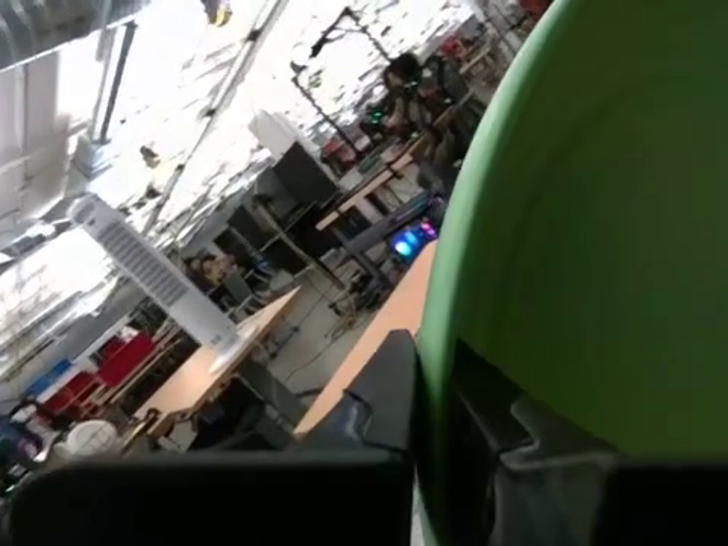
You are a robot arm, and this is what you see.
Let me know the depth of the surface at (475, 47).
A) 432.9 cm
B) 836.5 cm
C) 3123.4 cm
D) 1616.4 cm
A) 432.9 cm
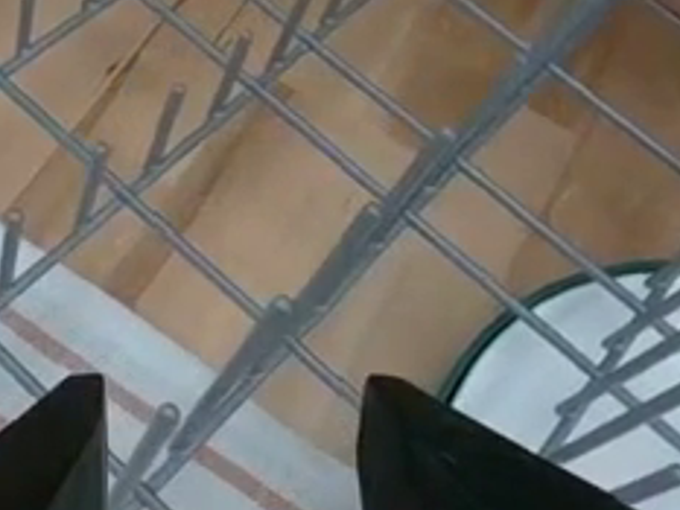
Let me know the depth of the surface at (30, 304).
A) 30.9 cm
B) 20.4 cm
A) 30.9 cm
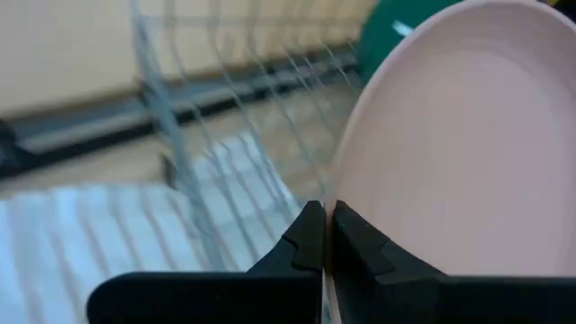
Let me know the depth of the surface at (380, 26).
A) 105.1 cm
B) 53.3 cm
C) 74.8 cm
B) 53.3 cm
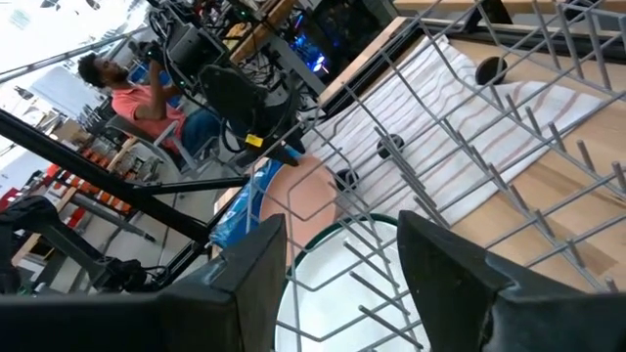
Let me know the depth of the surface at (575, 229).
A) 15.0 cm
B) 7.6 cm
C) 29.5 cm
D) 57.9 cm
C) 29.5 cm
